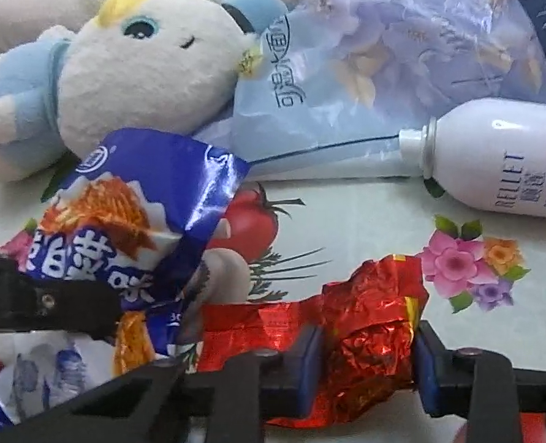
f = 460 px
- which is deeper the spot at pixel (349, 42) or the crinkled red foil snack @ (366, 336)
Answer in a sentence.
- Checking the spot at pixel (349, 42) against the crinkled red foil snack @ (366, 336), the farther from the camera turns out to be the spot at pixel (349, 42).
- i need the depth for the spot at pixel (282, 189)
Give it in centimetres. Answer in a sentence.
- From where the picture was taken, the spot at pixel (282, 189) is about 25.5 centimetres away.
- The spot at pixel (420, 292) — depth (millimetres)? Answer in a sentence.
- The distance between the lens and the spot at pixel (420, 292) is 134 millimetres.
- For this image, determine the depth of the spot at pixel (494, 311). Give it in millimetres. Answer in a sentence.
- From the lens, the spot at pixel (494, 311) is about 178 millimetres away.
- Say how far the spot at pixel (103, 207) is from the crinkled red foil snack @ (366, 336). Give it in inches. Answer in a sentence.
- The vector from the spot at pixel (103, 207) to the crinkled red foil snack @ (366, 336) has a length of 4.6 inches.
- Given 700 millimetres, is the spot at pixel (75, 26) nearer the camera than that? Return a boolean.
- True
